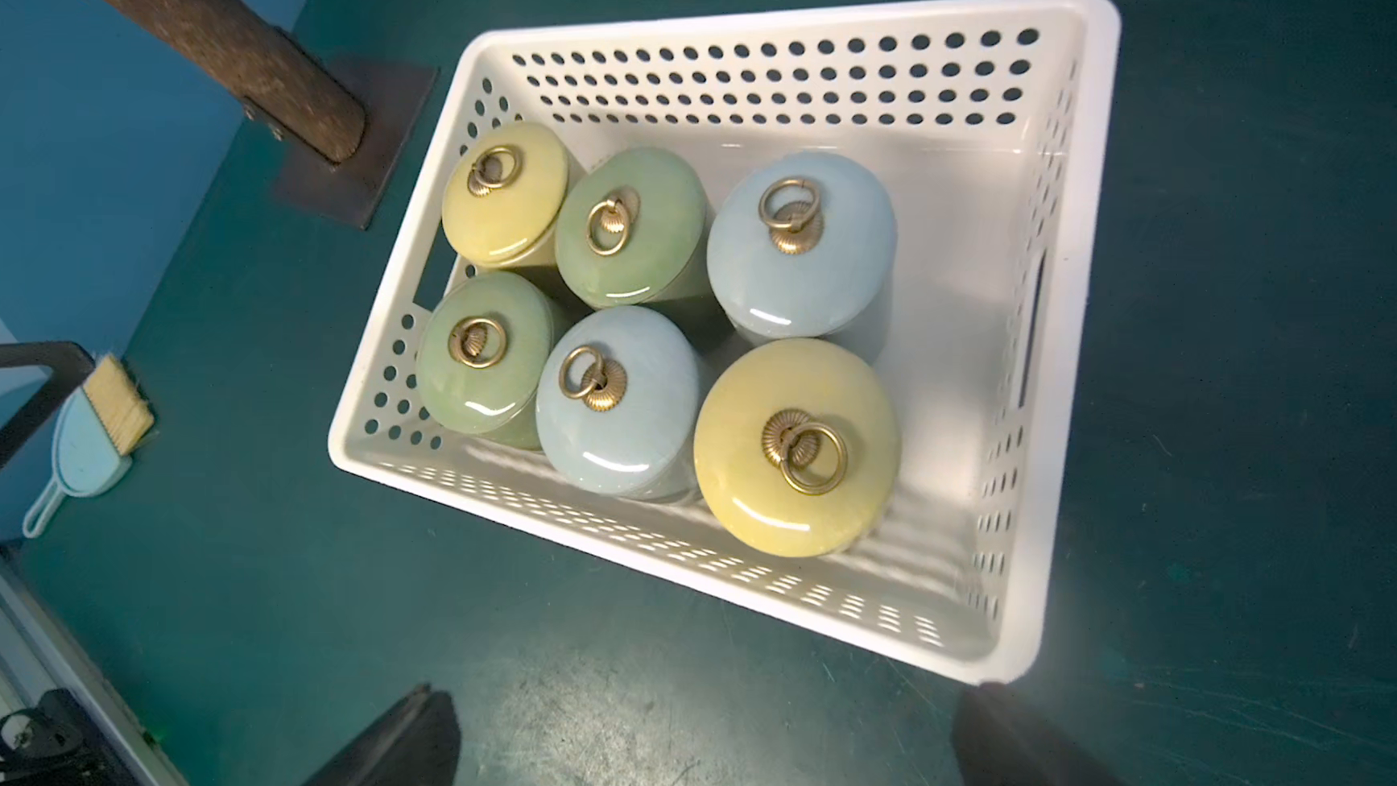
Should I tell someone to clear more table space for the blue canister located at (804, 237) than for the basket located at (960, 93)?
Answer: no
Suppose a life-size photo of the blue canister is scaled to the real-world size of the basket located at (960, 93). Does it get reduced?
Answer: no
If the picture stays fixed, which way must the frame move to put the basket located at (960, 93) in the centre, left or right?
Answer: right
